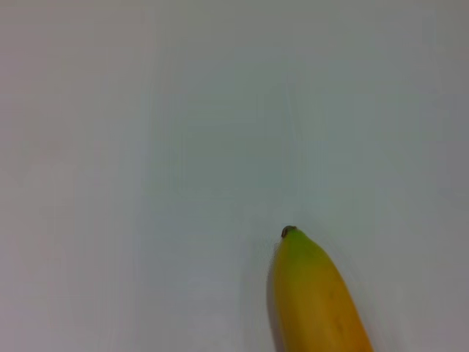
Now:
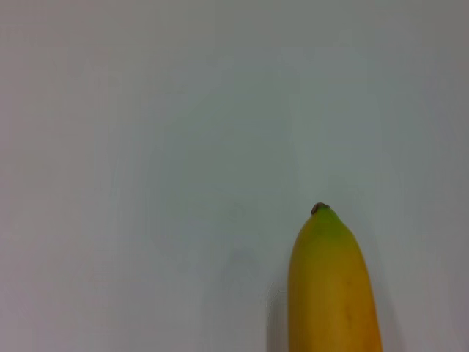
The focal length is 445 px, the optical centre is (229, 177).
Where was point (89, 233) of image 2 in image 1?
[122, 182]
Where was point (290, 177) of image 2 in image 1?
[321, 137]
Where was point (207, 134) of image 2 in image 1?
[238, 91]
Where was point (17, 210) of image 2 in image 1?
[51, 157]
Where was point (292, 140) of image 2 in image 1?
[325, 100]
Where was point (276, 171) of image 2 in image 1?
[307, 131]
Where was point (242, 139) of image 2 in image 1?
[273, 97]
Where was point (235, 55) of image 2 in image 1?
[269, 11]
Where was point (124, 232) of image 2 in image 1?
[156, 183]
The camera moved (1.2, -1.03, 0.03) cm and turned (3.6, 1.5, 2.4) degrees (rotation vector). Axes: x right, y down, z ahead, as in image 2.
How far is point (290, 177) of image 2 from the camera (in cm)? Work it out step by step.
Same point in image 1: (321, 137)
Lens distortion: small
With the camera's turn undone = (321, 137) rotated by (-3.6, -1.5, -2.4) degrees = (307, 162)
Parallax in x = 307 - 290 = 17 px
Pixels from centre = 307 - 229 = 78 px
Depth = (focal length · move right - pixels from centre · move ahead) / parallax = (445 · 1.2 - 78 · 0.03) / 17 = (534 - 2.34) / 17 = 531.66 / 17 = 31.3 cm
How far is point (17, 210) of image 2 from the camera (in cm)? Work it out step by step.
Same point in image 1: (51, 157)
Lens distortion: small
With the camera's turn undone = (51, 157) rotated by (-3.6, -1.5, -2.4) degrees = (37, 193)
Parallax in x = 37 - 17 = 20 px
Pixels from centre = 37 - 229 = -192 px
Depth = (focal length · move right - pixels from centre · move ahead) / parallax = (445 · 1.2 - (-192) · 0.03) / 20 = (534 - (-5.76)) / 20 = 539.76 / 20 = 27.0 cm
